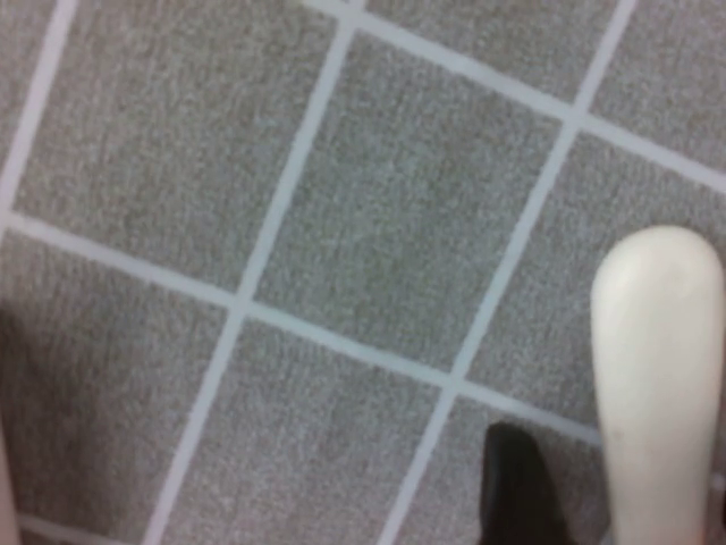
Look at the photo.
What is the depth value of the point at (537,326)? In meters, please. About 0.12 meters.
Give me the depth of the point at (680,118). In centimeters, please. Its depth is about 11 centimeters.
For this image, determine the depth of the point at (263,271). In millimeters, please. Its depth is about 116 millimeters.
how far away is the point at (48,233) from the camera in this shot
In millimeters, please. 112 millimeters or so.
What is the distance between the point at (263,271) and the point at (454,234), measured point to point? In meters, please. 0.03 meters
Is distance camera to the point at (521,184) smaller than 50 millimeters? no
